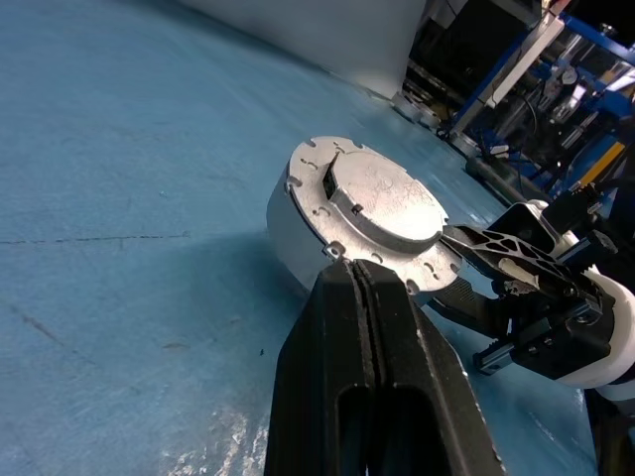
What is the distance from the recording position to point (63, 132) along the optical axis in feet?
0.639

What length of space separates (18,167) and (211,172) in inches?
4.13

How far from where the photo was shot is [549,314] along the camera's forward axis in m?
0.200

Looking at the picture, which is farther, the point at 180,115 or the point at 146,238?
the point at 180,115

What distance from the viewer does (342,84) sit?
792 millimetres

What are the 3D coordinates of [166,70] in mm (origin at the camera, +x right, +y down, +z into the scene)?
(-128, -145, 331)

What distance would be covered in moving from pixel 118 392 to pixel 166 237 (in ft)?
0.259

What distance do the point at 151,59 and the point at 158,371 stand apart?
0.972 feet

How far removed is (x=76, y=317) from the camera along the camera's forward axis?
127 mm

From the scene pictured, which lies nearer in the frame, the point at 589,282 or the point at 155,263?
the point at 155,263

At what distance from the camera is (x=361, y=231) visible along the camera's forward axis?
141 mm

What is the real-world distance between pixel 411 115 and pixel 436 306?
0.853m

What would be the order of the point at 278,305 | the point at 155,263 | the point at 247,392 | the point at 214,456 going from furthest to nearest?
1. the point at 278,305
2. the point at 155,263
3. the point at 247,392
4. the point at 214,456

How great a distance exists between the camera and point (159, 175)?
21.3 centimetres

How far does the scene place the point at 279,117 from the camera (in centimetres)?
41.0

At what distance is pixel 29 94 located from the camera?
0.201 m

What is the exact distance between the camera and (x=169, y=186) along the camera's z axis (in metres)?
0.210

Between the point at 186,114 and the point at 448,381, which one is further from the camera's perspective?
the point at 186,114

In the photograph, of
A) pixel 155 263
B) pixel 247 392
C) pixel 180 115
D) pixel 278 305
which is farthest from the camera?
pixel 180 115

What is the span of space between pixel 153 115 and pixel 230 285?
0.490ft

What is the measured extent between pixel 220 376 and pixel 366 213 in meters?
0.079

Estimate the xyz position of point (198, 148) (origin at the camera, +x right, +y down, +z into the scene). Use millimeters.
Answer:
(-79, -62, 262)

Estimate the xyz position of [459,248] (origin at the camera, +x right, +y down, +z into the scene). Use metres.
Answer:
(0.064, 0.003, 0.175)
